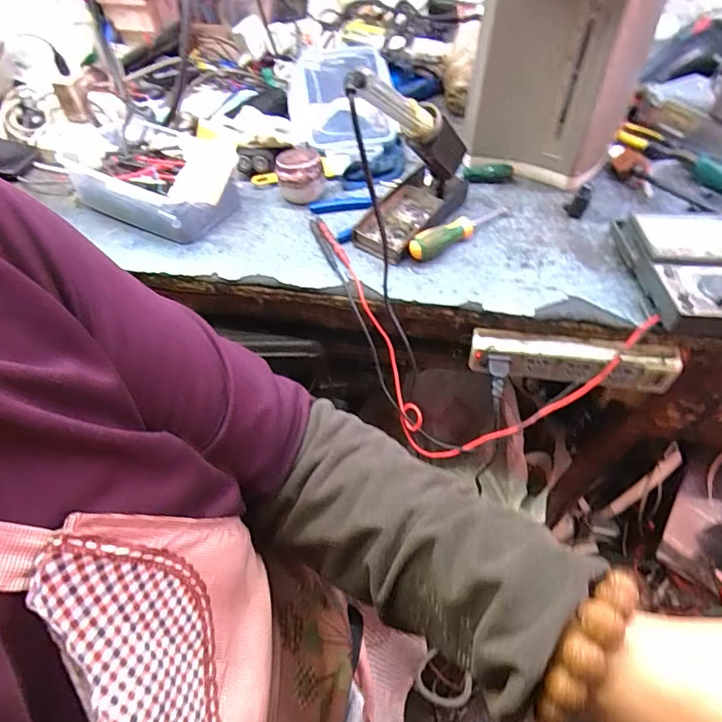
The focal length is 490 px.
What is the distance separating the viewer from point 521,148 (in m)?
0.684

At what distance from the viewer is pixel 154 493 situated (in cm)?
22.2

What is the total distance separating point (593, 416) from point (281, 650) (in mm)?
756

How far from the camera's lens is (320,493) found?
31.3 centimetres

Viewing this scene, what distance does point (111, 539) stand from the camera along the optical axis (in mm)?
205

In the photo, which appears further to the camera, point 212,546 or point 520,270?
point 520,270

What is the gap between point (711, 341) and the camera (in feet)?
1.630

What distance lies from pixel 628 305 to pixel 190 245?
511 mm

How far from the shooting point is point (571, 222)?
62.1 cm

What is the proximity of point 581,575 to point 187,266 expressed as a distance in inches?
19.88

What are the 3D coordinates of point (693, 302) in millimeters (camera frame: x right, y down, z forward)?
(316, -56, 463)

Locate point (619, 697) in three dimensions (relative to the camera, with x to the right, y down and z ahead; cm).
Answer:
(11.9, 15.5, 22.5)

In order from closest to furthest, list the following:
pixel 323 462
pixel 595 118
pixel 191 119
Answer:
1. pixel 323 462
2. pixel 595 118
3. pixel 191 119

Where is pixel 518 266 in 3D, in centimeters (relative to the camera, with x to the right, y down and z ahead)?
(18.4, -11.0, 57.1)

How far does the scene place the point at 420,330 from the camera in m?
0.583

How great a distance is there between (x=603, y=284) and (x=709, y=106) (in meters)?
0.407

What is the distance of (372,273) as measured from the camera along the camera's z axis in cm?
55.5

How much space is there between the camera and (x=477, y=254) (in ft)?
1.916

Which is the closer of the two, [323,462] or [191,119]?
[323,462]

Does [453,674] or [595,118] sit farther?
[453,674]

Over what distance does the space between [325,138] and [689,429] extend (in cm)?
64.6

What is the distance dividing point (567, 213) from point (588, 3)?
22.4cm

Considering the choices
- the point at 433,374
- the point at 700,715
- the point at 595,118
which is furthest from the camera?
the point at 433,374
